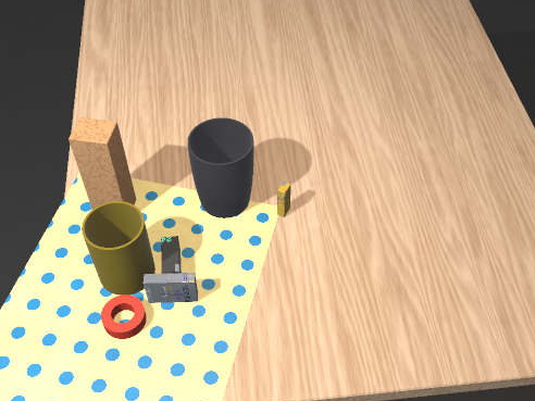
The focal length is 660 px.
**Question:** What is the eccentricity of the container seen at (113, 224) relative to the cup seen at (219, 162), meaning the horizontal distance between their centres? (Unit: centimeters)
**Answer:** 19.7

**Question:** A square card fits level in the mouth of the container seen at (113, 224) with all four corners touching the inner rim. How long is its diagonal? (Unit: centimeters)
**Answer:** 7.6

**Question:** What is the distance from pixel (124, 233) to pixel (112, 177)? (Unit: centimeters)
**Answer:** 8.2

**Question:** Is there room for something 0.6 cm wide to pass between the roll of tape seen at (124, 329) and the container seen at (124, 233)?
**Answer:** Yep

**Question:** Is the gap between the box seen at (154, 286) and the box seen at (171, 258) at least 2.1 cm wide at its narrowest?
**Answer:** Nope

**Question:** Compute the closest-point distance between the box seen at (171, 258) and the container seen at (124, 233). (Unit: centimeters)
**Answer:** 1.3

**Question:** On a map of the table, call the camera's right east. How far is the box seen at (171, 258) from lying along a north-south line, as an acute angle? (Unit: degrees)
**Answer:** 6

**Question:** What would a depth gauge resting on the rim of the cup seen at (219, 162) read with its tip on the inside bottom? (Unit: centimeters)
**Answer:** 12.9

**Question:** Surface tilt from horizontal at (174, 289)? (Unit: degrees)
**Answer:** 90

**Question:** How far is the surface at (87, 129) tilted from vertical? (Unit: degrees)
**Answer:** 90

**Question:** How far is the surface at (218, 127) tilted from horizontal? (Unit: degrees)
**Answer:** 90

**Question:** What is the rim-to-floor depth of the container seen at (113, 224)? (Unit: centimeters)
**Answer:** 11.1

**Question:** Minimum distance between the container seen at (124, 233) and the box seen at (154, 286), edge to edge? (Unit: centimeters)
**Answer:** 1.2

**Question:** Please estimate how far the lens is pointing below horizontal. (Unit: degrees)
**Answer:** 50

